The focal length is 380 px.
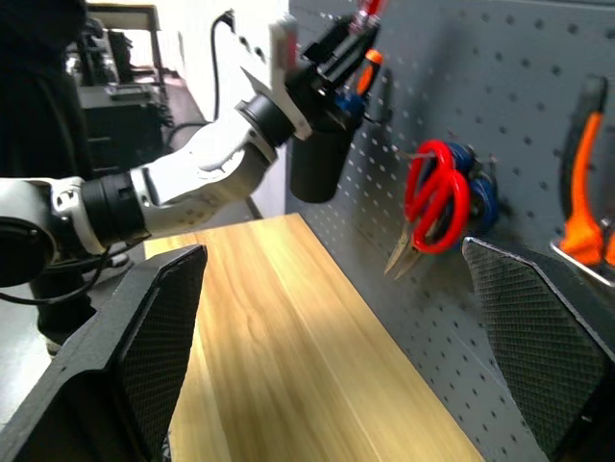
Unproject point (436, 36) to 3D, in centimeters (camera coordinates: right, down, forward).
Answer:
(12.2, -17.1, 33.2)

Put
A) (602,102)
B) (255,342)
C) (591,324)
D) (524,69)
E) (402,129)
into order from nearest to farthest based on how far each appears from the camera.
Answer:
(591,324) → (602,102) → (524,69) → (402,129) → (255,342)

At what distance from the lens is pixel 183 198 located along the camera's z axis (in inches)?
12.01

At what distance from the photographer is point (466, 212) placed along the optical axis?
289 mm

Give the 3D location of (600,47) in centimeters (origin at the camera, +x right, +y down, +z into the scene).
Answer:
(17.8, -10.7, 22.0)

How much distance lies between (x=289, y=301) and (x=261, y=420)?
179mm

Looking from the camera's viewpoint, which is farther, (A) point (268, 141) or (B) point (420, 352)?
(B) point (420, 352)

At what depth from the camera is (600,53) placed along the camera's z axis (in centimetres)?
22.0

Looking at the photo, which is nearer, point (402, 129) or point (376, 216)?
point (402, 129)

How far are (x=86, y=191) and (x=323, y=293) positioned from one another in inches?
14.17

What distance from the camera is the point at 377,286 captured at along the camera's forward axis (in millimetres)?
541

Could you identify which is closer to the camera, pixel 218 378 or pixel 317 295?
pixel 218 378

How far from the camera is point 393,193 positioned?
445mm

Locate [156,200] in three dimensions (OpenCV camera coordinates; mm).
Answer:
(-116, -22, 303)

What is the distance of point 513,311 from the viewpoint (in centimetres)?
8.1

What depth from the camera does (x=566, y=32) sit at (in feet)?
0.771

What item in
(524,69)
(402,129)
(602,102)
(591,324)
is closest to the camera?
(591,324)

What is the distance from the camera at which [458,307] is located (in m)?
0.388

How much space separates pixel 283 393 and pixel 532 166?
339mm

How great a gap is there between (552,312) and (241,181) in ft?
0.875

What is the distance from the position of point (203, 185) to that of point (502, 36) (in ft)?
0.831

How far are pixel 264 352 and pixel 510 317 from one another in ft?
1.392

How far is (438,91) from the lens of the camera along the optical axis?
34.4 centimetres
